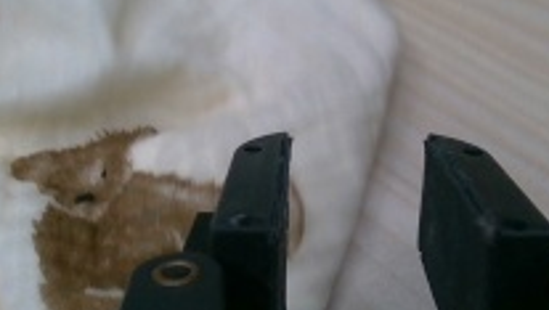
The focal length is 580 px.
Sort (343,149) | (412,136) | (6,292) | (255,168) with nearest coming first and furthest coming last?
1. (255,168)
2. (6,292)
3. (343,149)
4. (412,136)

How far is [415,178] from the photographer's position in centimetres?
15.4

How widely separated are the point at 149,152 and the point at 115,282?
33mm

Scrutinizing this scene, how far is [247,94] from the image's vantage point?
15.1 cm

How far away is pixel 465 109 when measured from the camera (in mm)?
164

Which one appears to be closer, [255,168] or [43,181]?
[255,168]

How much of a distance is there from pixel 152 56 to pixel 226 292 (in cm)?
9.7

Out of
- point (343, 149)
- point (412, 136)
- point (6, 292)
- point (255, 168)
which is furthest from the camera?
point (412, 136)

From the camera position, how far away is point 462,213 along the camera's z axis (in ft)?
0.254

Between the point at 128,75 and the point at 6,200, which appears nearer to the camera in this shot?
the point at 6,200

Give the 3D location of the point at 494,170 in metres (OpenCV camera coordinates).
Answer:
(0.032, 0.002, 0.084)

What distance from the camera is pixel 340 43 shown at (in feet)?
0.527

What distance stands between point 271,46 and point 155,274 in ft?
0.338

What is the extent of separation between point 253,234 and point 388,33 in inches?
4.31

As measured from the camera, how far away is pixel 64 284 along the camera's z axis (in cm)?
11.2

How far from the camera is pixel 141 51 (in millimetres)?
156

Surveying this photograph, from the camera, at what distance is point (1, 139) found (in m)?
0.144

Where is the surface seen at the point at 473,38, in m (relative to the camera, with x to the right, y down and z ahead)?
(0.062, -0.036, 0.176)

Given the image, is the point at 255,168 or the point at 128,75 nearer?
the point at 255,168

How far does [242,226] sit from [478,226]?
30mm

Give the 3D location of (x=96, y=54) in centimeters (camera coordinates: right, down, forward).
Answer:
(-4.5, -2.6, 14.9)

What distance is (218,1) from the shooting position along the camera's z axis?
17.1cm

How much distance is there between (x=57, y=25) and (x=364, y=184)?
9.3 cm
